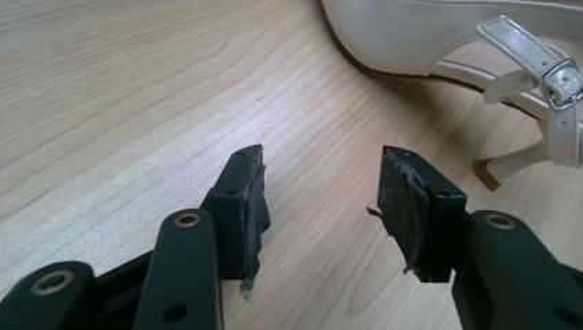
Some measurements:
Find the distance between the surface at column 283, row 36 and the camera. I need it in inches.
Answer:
6.7 in
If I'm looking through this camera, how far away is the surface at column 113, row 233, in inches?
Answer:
4.1 in
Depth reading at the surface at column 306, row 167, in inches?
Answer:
5.6 in
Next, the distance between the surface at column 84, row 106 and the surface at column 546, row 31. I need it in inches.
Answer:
7.0 in
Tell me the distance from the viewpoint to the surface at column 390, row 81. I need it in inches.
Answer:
7.3 in
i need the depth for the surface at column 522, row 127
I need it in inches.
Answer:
8.3 in
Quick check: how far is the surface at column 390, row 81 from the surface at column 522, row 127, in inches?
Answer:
4.3 in
